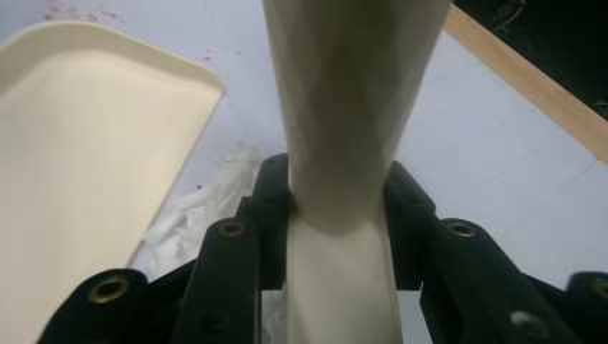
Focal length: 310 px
Estimate the camera's range to the spot at pixel (39, 328).
a. 26.1 cm
b. 5.6 cm
c. 12.1 cm
d. 56.2 cm
Answer:
c
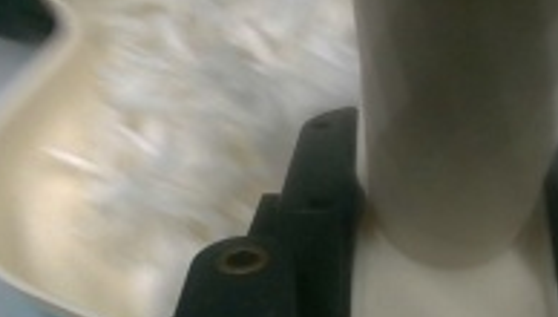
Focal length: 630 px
Estimate the camera's range to the spot at pixel (110, 47).
a. 8.4 cm
b. 13.1 cm
c. 20.5 cm
d. 5.4 cm
Answer:
c
